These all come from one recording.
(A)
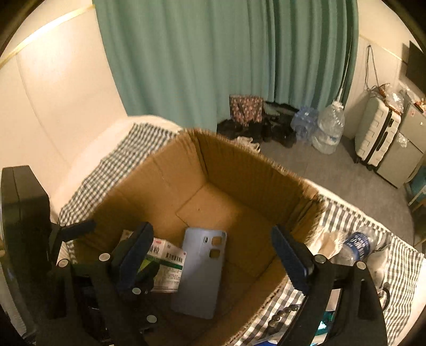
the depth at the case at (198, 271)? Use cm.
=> 22.0 cm
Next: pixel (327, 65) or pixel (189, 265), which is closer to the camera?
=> pixel (189, 265)
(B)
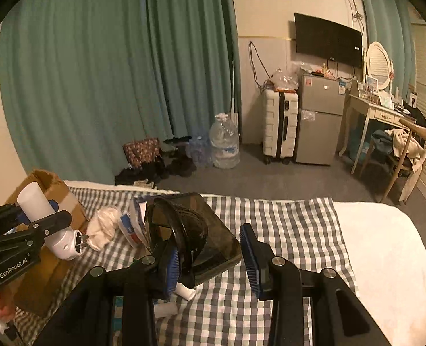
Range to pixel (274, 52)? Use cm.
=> 128.5 cm
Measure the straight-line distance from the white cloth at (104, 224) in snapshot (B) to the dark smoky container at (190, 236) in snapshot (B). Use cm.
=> 24.4 cm
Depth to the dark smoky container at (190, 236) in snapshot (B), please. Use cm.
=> 9.8 cm
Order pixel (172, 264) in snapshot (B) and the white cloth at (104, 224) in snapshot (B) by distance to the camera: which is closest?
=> pixel (172, 264) in snapshot (B)
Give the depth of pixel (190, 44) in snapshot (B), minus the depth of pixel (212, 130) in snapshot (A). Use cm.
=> 25.7 cm
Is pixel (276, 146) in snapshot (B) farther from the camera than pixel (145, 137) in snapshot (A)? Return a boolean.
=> true
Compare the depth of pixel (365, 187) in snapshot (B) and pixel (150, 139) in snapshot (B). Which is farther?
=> pixel (150, 139) in snapshot (B)
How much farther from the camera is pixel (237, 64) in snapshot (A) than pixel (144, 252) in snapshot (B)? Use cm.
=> 84.3 cm
